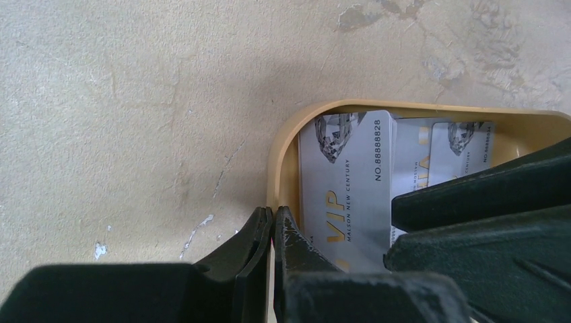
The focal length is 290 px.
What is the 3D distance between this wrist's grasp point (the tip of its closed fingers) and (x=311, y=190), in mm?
31

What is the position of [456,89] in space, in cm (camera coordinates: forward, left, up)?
(22.6, -13.2, 5.9)

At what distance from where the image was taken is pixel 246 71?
15.8cm

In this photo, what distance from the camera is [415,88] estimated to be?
0.208m

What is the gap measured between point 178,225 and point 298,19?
134 mm

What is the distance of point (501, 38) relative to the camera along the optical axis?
0.236 metres

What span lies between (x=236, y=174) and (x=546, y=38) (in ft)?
0.998

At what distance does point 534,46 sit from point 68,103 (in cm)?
35.1

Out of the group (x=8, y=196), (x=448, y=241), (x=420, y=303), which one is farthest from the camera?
(x=8, y=196)

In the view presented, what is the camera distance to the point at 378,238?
0.150m

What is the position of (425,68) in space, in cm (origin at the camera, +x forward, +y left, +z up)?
(20.9, -9.8, 7.0)

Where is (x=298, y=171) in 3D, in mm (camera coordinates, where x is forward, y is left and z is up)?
(172, -5, -4)

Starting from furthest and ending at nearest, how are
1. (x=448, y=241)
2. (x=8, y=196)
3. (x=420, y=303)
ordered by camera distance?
(x=8, y=196), (x=448, y=241), (x=420, y=303)

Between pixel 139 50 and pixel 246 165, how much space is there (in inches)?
3.09

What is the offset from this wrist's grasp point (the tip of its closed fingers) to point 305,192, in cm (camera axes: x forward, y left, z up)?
(2.3, -1.7, 0.9)

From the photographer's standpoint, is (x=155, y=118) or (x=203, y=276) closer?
(x=203, y=276)

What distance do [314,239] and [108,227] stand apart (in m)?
0.111

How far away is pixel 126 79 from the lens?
13.6 cm

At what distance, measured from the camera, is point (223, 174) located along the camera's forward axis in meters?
0.164

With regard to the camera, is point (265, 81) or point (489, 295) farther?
point (265, 81)

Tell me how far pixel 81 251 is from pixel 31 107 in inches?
2.79

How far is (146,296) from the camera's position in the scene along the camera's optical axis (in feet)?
0.099

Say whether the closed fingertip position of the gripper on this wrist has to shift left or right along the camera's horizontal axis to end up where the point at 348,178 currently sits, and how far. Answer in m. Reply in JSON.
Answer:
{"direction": "right", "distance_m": 0.039}

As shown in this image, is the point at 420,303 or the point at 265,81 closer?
the point at 420,303

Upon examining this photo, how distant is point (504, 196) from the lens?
0.104 m

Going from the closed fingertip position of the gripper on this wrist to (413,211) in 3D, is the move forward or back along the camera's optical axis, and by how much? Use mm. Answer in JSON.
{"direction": "back", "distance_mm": 30}

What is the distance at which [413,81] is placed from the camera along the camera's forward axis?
0.677 feet
